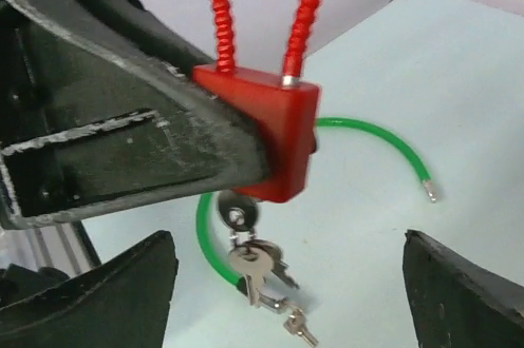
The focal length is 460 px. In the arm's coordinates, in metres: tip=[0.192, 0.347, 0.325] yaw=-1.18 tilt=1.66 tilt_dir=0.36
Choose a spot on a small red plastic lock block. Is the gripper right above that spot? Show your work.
Small red plastic lock block: at (279, 107)
Going straight down, the gripper lands at: (289, 240)
Offset right in the image: about 0.013 m (measured in the arm's xy plane; from this camera angle, the point appears left of the landing spot)
Offset up in the image: about 0.000 m
Image right, in the arm's axes = (cos(yaw), sin(yaw)) = (cos(-1.18), sin(-1.18)) = (0.381, -0.925)
Image up, in the arm's axes = (-sin(yaw), cos(yaw)) = (0.925, 0.381)
Move = offset right * image right + offset up * image up = 0.013 * (0.381, -0.925) + 0.000 * (0.925, 0.381) = (0.005, -0.012) m
Target = tip + move = (0.192, 0.347) + (0.005, -0.012) = (0.197, 0.335) m
Length of the move = sqrt(0.005^2 + (-0.012)^2) = 0.013 m
Lined up (within 0.02 m)? 0.013 < 0.02, so yes
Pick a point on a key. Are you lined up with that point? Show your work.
Key: at (295, 324)
Going straight down, the gripper lands at: (289, 240)
Offset right in the image: about -0.080 m
Offset up in the image: about 0.131 m (measured in the arm's xy plane; from this camera angle, the point appears below the landing spot)
Image right, in the arm's axes = (cos(yaw), sin(yaw)) = (cos(-1.18), sin(-1.18)) = (0.381, -0.925)
Image up, in the arm's axes = (-sin(yaw), cos(yaw)) = (0.925, 0.381)
Move = offset right * image right + offset up * image up = -0.080 * (0.381, -0.925) + 0.131 * (0.925, 0.381) = (0.091, 0.124) m
Target = tip + move = (0.192, 0.347) + (0.091, 0.124) = (0.283, 0.471) m
Length of the move = sqrt(0.091^2 + 0.124^2) = 0.154 m
Lined up (within 0.02 m)? 0.154 >= 0.02, so no
